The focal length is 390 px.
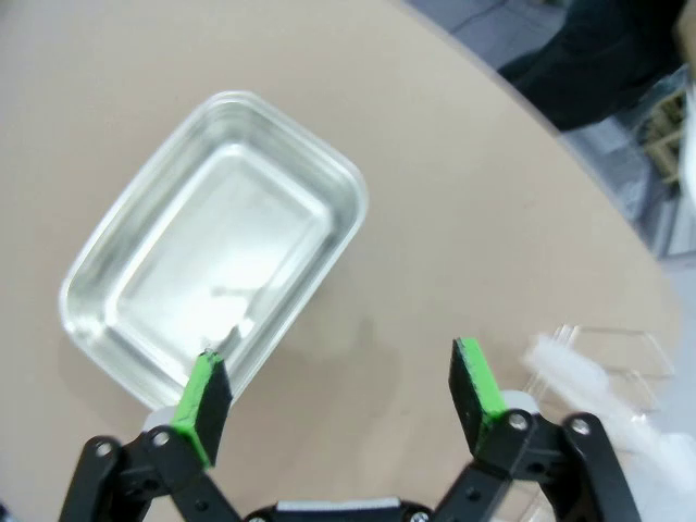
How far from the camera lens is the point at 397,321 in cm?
29.7

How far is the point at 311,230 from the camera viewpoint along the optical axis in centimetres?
29.1

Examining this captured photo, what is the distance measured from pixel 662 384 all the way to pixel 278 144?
1.617 ft

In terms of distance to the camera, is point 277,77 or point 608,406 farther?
point 277,77

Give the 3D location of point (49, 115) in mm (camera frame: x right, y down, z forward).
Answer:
(-279, -140, 267)

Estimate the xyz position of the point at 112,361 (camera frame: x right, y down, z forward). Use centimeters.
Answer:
(-17.2, 6.7, 24.2)

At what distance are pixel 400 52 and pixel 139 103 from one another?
0.245 metres

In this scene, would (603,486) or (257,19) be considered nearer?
(603,486)

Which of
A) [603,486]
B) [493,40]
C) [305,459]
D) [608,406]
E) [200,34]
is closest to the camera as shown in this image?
[603,486]

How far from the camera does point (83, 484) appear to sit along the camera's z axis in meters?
0.066

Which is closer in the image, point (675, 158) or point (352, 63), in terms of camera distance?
point (352, 63)

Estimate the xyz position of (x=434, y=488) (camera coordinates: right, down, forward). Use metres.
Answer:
(0.066, 0.179, 0.281)

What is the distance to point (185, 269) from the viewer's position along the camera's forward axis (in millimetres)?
269

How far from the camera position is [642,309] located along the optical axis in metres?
0.361

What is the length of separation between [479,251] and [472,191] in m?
0.053

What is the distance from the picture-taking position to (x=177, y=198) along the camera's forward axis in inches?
10.89

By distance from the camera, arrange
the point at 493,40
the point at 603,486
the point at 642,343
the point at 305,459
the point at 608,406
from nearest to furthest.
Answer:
the point at 603,486
the point at 608,406
the point at 305,459
the point at 642,343
the point at 493,40

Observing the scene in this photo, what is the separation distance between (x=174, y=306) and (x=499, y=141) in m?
0.316

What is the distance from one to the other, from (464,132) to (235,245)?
0.739ft

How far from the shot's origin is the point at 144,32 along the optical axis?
0.298m

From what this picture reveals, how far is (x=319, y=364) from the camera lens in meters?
0.279

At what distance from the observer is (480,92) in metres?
0.351

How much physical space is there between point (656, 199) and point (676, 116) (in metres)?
0.578
